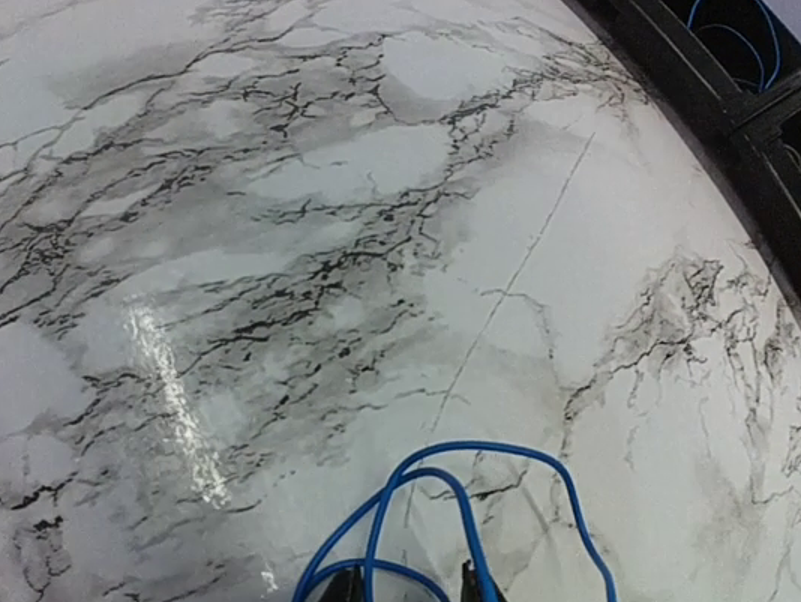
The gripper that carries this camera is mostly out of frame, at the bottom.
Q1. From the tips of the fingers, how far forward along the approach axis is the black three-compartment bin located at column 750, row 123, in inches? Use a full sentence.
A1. The gripper's remaining advance to be level with the black three-compartment bin located at column 750, row 123 is 7.0 inches.

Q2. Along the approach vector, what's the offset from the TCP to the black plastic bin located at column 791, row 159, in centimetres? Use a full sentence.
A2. The fingertips would come level with the black plastic bin located at column 791, row 159 after a forward move of 16.4 centimetres.

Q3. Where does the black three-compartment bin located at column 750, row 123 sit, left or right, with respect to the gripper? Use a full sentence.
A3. Horizontally, the black three-compartment bin located at column 750, row 123 is offset from the gripper to the right.

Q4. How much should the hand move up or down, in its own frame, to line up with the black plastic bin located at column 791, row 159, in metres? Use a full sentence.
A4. For the arm to point straight at the black plastic bin located at column 791, row 159, its up/down shift in the tool frame is 0.082 metres up.

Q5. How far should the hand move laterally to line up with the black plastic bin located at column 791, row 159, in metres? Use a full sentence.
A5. To be in line with the black plastic bin located at column 791, row 159, the fingertips should slide 0.203 metres to the right.

